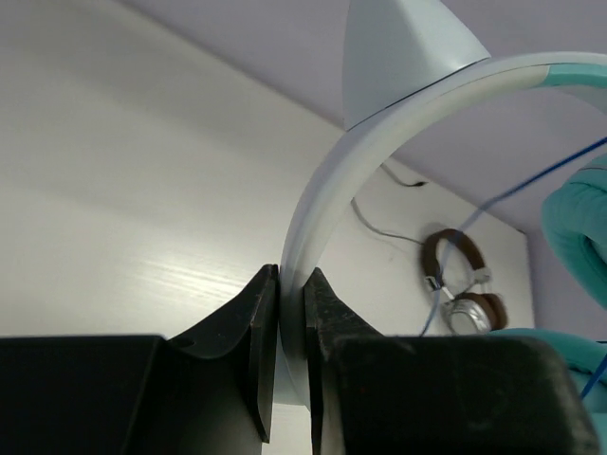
1. In this picture, how far from the camera is the spot at (338, 266)?
[a] 54.7 centimeters [b] 95.9 centimeters
a
2. For the spot at (98, 202) and the spot at (286, 135), which is farther from the camera?
[a] the spot at (286, 135) [b] the spot at (98, 202)
a
3. Checking: how far is the spot at (230, 227) from my camera right now?
[a] 25.1 centimeters [b] 86.1 centimeters [c] 46.5 centimeters [d] 13.5 centimeters
c
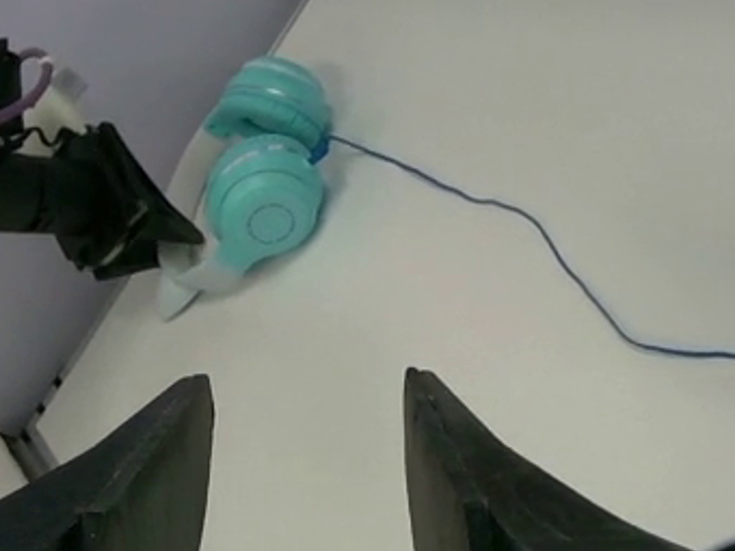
4. In this picture, how far from the camera is the spot at (48, 206)?
[a] 25.7 centimeters [b] 121.7 centimeters [c] 56.0 centimeters [d] 11.8 centimeters
c
5. For the spot at (189, 396) and the spot at (526, 197), which is farther from the camera?
[a] the spot at (526, 197) [b] the spot at (189, 396)
a
6. Checking: how far is the spot at (221, 284) from my camera right now?
[a] 115.3 centimeters [b] 36.3 centimeters [c] 20.4 centimeters [d] 64.7 centimeters
d
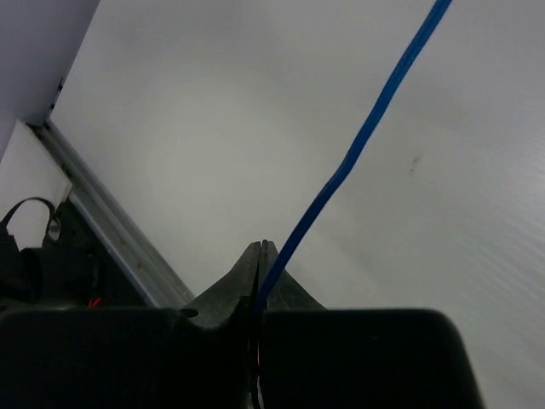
7. In this picture, how far from the camera is the spot at (524, 135)?
[a] 33.6 centimeters [b] 9.8 centimeters [c] 18.2 centimeters
c
8. For the spot at (450, 292) and the spot at (147, 211), which is farther from the camera?
[a] the spot at (147, 211) [b] the spot at (450, 292)
a
9. Checking: how far is the spot at (491, 99) from my camera right now?
[a] 35.9 centimeters [b] 126.3 centimeters [c] 67.3 centimeters [d] 19.1 centimeters
d
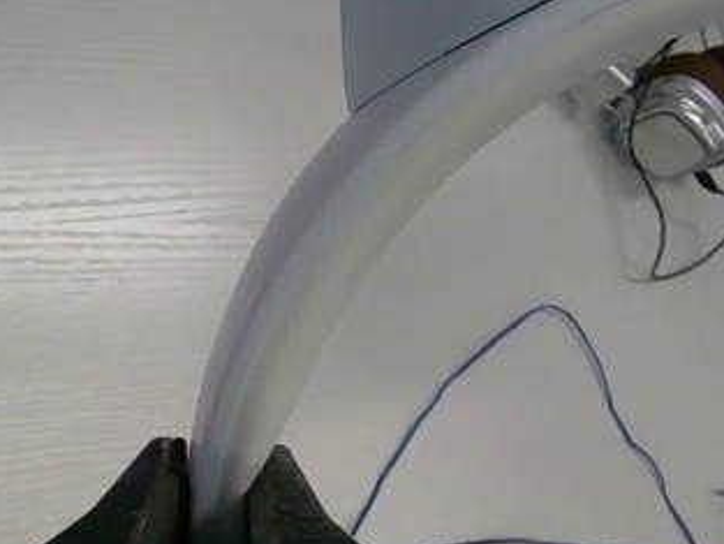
10. In this picture, how far from the camera is the spot at (15, 146)?
[a] 26.0 centimeters [b] 37.8 centimeters
b
11. For the spot at (84, 105) and the spot at (653, 126), which is farther from the camera?
[a] the spot at (653, 126) [b] the spot at (84, 105)
a
12. Checking: how far is the spot at (93, 214) from my camera right now?
[a] 39.5 centimeters [b] 20.0 centimeters [c] 14.3 centimeters [d] 28.1 centimeters
a
